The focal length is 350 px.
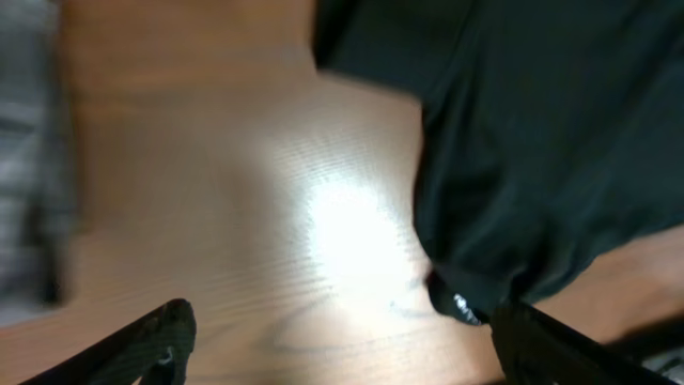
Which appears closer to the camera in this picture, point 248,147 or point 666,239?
point 248,147

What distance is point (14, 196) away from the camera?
0.16 m

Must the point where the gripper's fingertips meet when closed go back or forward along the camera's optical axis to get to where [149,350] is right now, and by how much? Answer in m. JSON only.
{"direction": "back", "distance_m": 0.022}

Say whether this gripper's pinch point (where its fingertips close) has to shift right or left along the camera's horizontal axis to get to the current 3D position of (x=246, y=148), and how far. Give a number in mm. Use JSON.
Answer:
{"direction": "left", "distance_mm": 63}

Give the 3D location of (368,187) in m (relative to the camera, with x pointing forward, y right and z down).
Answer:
(0.254, 0.017, -0.004)

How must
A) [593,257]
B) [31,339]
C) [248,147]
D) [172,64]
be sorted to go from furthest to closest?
[593,257], [31,339], [248,147], [172,64]

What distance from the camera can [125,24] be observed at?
184mm

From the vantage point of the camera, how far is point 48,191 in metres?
0.18

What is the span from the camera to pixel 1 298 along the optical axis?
6.40 inches

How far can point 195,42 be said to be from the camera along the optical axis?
194 millimetres

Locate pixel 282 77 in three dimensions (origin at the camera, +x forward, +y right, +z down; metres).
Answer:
(0.210, -0.038, -0.070)

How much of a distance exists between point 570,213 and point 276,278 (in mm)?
255

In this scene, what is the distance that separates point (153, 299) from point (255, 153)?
5.64 inches

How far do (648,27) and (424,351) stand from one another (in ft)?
1.05

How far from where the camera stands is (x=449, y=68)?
0.731 ft

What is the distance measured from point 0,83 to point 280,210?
15.5 cm

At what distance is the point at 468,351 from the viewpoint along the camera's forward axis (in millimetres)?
358

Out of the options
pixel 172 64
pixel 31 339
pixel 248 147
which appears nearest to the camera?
pixel 172 64

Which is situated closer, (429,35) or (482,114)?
(429,35)

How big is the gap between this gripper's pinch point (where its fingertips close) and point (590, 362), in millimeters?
56

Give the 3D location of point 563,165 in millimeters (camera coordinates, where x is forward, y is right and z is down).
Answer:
(275, 175, -22)

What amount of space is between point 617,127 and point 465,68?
0.14m

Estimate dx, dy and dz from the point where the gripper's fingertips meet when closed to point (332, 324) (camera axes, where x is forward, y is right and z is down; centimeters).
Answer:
(21.3, -0.9, 8.3)

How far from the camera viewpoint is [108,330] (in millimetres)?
269

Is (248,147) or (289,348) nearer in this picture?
(248,147)

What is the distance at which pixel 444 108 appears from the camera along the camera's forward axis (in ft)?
0.78

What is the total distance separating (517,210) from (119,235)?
0.990 feet
